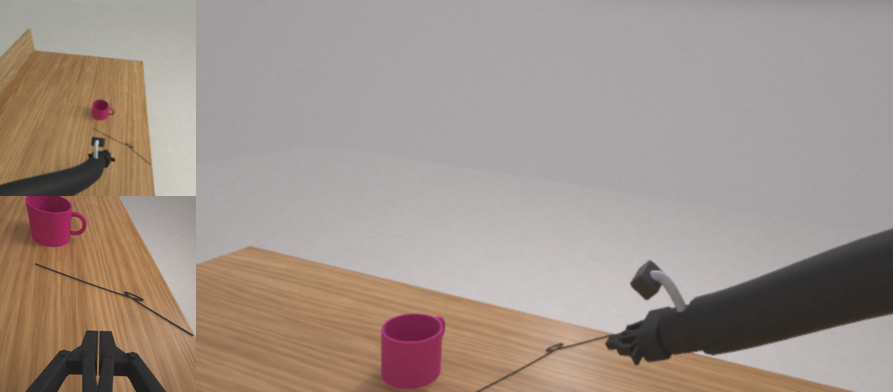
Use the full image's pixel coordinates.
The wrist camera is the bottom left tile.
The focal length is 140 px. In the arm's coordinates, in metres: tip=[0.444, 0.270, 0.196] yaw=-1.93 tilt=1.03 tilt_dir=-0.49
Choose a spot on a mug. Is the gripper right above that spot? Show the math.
Mug: pixel (52, 223)
Spot straight below the gripper: (82, 360)
Error right in the picture ~ -0.093 m
Error up in the picture ~ 0.236 m
Picture right, in the arm's axes = (cos(yaw), sin(yaw)) = (cos(-1.93), sin(-1.93)) = (-0.352, -0.936)
Picture up, in the arm's axes = (-sin(yaw), cos(yaw)) = (0.936, -0.352)
Move = error right * picture right + error up * picture up = -0.093 * (-0.352, -0.936) + 0.236 * (0.936, -0.352) = (0.254, 0.004) m
Goal = tip + move = (0.444, 0.270) + (0.254, 0.004) = (0.698, 0.274) m
Distance to move = sqrt(0.254**2 + 0.004**2) = 0.254 m
Lined up (within 0.02 m)? 0.254 >= 0.02, so no
